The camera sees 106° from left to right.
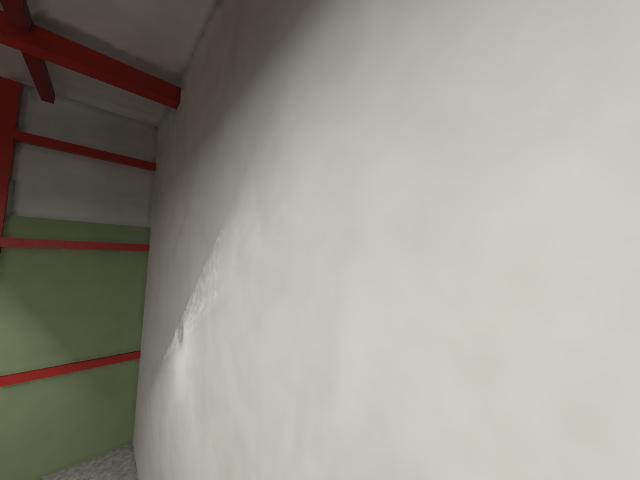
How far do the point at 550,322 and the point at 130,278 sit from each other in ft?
14.017

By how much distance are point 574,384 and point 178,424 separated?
2307mm

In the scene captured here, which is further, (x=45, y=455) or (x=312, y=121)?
(x=45, y=455)

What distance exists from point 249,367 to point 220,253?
0.645 meters

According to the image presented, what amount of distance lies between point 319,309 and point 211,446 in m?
1.189

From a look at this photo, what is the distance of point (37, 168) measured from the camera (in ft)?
9.498

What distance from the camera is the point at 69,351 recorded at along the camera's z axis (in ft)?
9.788

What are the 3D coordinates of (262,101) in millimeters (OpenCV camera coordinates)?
(-268, -645, 1134)

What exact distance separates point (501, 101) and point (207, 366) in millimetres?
1705

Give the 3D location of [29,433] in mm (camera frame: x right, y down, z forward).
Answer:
(-3295, 2195, 2760)

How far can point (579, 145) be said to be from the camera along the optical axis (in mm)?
354

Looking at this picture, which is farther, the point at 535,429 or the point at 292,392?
the point at 292,392

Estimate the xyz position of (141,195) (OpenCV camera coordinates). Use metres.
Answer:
(-2.611, -0.651, 3.560)

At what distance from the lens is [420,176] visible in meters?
0.532

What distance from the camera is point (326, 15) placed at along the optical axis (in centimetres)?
82.1

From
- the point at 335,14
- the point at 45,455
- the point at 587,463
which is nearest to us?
the point at 587,463

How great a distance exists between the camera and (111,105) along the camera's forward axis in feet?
10.508

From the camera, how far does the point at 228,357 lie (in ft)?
3.977

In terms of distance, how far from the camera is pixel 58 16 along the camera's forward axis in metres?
1.986

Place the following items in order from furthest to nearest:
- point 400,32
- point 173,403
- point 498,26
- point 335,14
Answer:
point 173,403 > point 335,14 > point 400,32 > point 498,26

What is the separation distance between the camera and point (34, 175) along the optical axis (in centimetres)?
287.8

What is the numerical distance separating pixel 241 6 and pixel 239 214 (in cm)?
125.7
